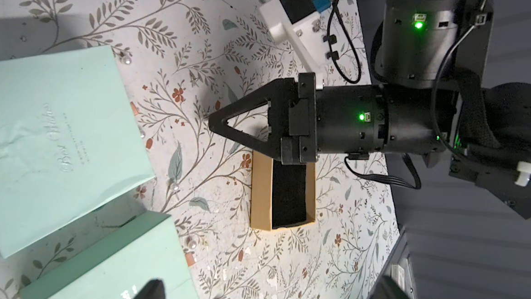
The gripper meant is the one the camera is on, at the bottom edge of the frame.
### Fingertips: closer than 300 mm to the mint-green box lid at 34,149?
Yep

